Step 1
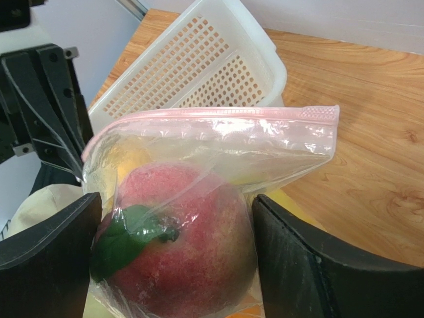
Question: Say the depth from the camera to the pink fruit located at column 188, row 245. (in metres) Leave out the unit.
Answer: 0.112

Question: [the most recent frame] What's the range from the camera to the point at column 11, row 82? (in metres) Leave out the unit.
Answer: 0.237

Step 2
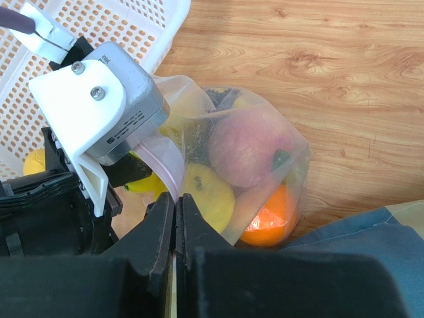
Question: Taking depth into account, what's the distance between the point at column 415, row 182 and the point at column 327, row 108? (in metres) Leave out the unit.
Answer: 0.131

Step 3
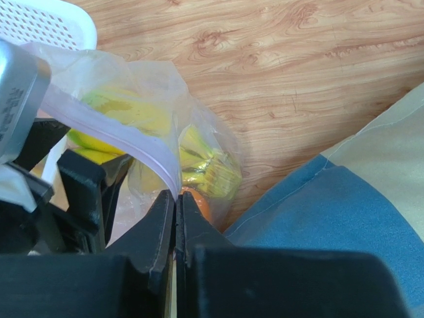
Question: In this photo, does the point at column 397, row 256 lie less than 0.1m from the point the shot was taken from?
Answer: No.

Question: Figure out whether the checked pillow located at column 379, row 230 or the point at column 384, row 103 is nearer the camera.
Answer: checked pillow located at column 379, row 230

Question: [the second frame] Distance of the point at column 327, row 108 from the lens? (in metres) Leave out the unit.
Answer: 0.408

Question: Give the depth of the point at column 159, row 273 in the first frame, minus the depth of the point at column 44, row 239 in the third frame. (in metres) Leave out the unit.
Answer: -0.046

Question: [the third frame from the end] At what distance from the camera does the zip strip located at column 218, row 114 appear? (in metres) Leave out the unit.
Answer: 0.140

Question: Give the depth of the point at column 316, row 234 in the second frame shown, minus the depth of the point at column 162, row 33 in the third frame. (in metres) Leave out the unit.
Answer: -0.076

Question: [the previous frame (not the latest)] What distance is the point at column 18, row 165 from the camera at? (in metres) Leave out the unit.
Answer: 0.424

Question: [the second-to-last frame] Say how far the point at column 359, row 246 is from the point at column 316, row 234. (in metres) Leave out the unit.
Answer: 0.044

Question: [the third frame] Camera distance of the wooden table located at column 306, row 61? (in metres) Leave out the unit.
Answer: 0.405

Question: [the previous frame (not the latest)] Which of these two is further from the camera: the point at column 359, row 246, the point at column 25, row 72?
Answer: point at column 25, row 72

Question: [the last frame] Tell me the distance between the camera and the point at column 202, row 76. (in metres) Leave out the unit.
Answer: 0.406

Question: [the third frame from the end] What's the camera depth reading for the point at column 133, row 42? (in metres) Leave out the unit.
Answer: 0.807

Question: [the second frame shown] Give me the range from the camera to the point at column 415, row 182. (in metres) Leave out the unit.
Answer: 0.393

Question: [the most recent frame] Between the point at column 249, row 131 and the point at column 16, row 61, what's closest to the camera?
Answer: point at column 16, row 61

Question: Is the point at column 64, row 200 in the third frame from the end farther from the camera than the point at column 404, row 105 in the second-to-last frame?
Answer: Yes.

